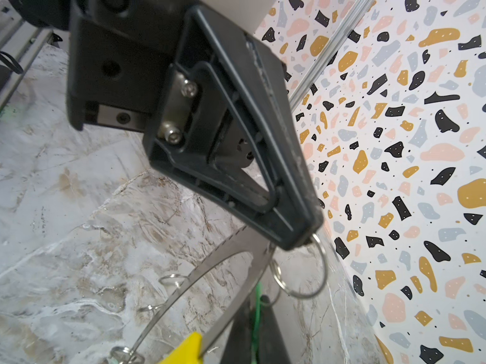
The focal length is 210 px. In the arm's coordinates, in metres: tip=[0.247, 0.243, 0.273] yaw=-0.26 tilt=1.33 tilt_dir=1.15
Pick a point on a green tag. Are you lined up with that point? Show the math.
Green tag: pixel (257, 314)
Going straight down, the gripper lands: below the picture
Offset right in the picture ≈ -0.005 m
Offset up in the picture ≈ -0.008 m, ignoring height (the point only appears above the landing spot because of the viewpoint)
Picture right, in the arm's axes = (cos(yaw), sin(yaw)) = (cos(-0.26), sin(-0.26)) = (0.966, -0.257)
Picture up, in the arm's axes = (-sin(yaw), cos(yaw)) = (0.257, 0.966)
Move = offset right × picture right + offset up × picture up = -0.005 × (0.966, -0.257) + (-0.008) × (0.257, 0.966) = (-0.007, -0.006) m
New position = tip + move = (0.247, 0.243) + (-0.007, -0.006) = (0.240, 0.237) m
Distance to move = √((-0.007)² + (-0.006)²) = 0.009 m
Lined up (within 0.02 m)? 0.009 < 0.02, so yes
